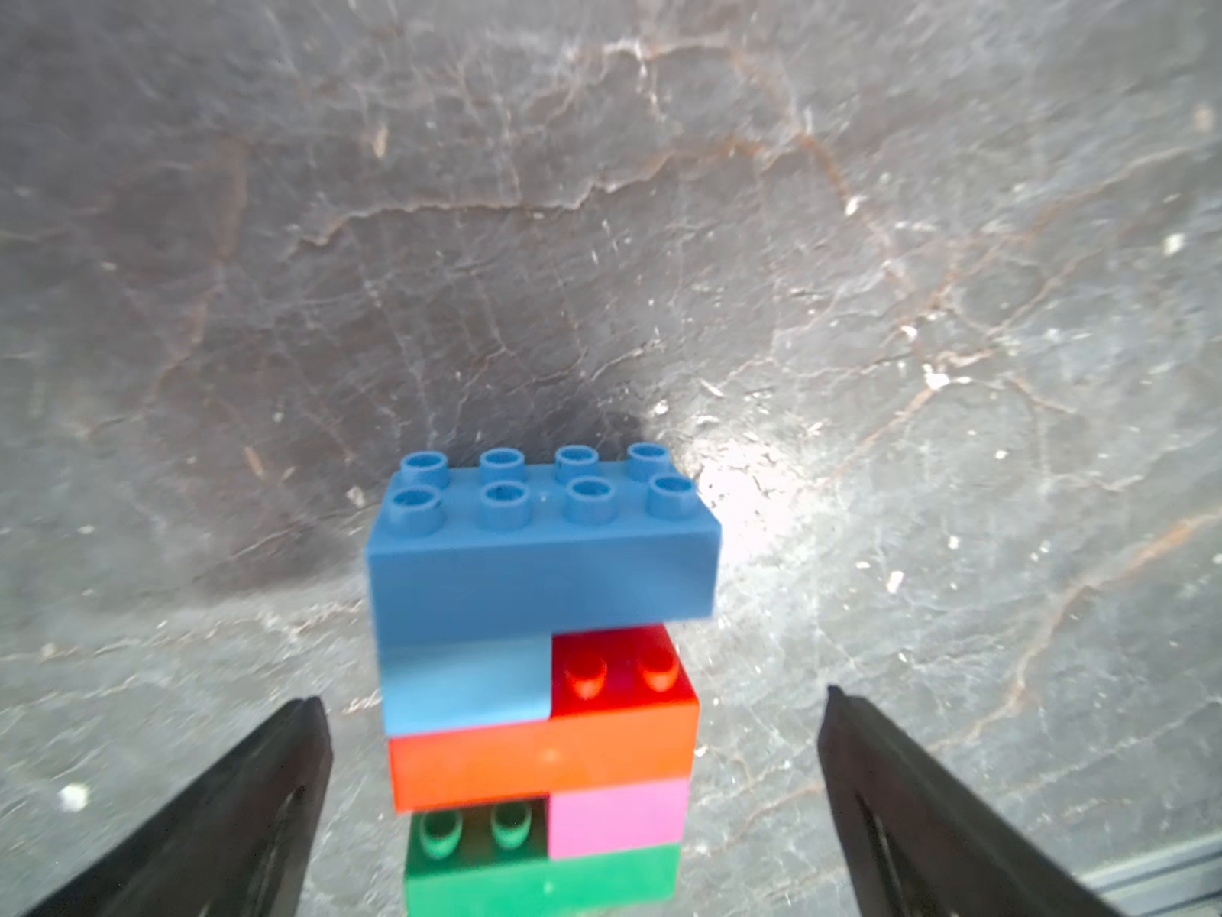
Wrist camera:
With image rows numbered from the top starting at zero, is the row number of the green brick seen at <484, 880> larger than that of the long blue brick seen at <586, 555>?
yes
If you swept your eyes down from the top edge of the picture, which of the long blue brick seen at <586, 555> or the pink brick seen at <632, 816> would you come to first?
the long blue brick
